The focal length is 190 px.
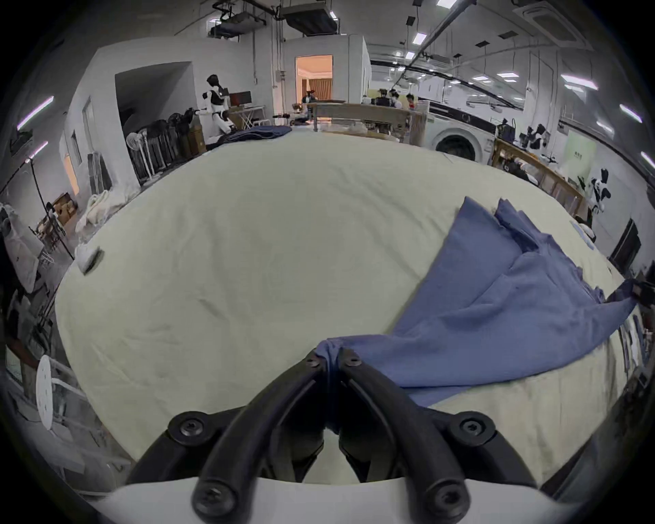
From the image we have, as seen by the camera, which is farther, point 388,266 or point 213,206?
point 213,206

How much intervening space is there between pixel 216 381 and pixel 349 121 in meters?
2.04

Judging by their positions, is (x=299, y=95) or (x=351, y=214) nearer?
(x=351, y=214)

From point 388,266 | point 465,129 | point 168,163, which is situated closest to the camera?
point 388,266

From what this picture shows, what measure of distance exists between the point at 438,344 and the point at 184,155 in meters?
5.14

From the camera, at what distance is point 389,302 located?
185mm

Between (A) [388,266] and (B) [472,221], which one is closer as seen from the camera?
(A) [388,266]

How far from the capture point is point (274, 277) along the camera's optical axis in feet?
0.66

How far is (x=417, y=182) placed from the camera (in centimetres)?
40.4

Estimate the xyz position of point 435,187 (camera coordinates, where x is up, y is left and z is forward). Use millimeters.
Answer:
(178, -257, 396)

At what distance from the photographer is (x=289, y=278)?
20.0 centimetres

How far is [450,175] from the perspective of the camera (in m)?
0.48

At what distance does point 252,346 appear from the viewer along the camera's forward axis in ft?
0.48

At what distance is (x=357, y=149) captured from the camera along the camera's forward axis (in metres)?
0.58

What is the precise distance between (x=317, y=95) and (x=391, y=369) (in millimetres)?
7035

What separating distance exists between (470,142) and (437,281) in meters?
1.57

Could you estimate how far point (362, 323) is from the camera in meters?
0.17

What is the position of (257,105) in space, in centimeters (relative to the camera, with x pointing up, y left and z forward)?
(447.9, 200.8, 412.7)

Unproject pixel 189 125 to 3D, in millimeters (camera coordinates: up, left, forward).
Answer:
(2810, 2839, 2643)

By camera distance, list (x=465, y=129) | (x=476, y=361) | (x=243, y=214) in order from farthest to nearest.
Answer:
(x=465, y=129), (x=243, y=214), (x=476, y=361)

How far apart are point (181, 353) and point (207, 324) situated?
0.130 ft

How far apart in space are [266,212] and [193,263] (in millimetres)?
132

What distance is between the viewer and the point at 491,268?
21.8 cm
